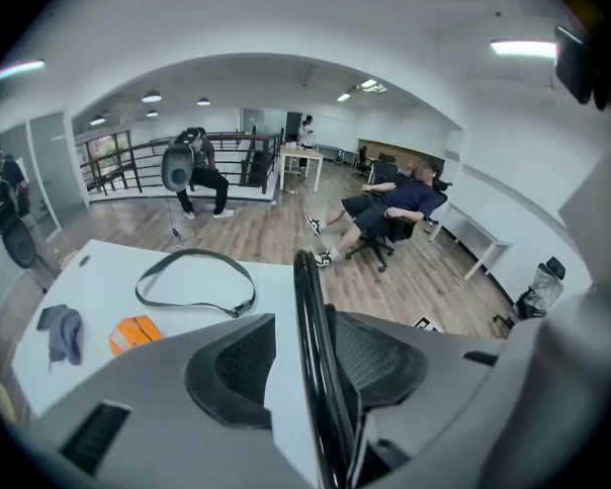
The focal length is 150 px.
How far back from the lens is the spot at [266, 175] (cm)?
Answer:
~228 cm
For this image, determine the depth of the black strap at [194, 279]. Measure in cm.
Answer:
~33 cm
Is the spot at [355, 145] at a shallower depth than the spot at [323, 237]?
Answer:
no
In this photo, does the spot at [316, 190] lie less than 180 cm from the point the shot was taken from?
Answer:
no
